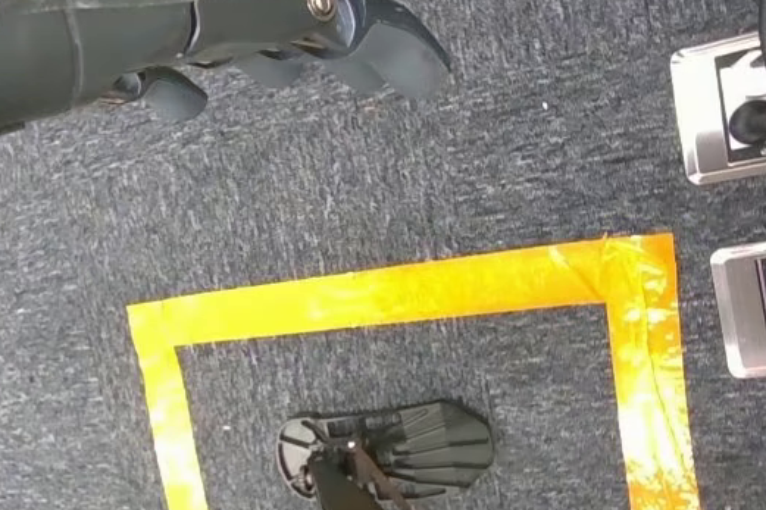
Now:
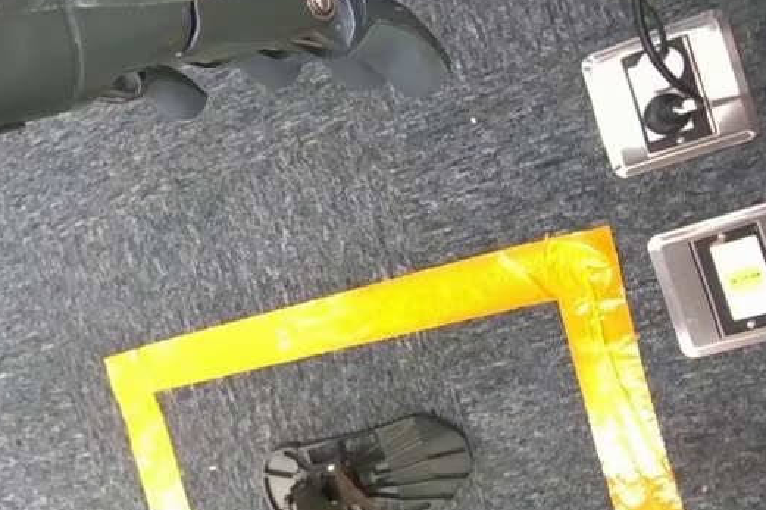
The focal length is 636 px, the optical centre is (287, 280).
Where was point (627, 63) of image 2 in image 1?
[720, 63]
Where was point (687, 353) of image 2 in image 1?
[733, 372]
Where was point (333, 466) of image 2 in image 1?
[353, 443]
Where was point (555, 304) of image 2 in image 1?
[602, 307]
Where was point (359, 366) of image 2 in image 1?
[389, 345]
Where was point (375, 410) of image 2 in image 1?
[400, 391]
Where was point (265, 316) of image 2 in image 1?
[298, 283]
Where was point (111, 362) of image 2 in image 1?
[133, 310]
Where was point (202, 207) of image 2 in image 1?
[244, 163]
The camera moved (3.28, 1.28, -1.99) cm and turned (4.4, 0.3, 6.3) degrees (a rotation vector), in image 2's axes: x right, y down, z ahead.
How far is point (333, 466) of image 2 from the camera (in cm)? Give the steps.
Match in image 1: (353, 443)
Lens distortion: small
Without the rotation = (353, 443) rotated by (-4.4, -0.3, -6.3) degrees = (372, 488)
Disparity in x = 372 - 333 = 39 px
Pixels from centre = 372 - 287 = 85 px
Depth = (focal length * move right - pixels from centre * move ahead) / disparity = (636 * 3.28 - 85 * (-1.99)) / 39 = (2086.08 - (-169.15)) / 39 = 2255.23 / 39 = 57.8 cm
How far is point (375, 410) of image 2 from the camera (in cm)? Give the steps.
Match in image 1: (400, 391)
Lens distortion: small
Without the rotation = (400, 391) rotated by (-4.4, -0.3, -6.3) degrees = (413, 429)
Disparity in x = 413 - 375 = 38 px
Pixels from centre = 413 - 287 = 126 px
Depth = (focal length * move right - pixels from centre * move ahead) / disparity = (636 * 3.28 - 126 * (-1.99)) / 38 = (2086.08 - (-250.74)) / 38 = 2336.82 / 38 = 61.5 cm
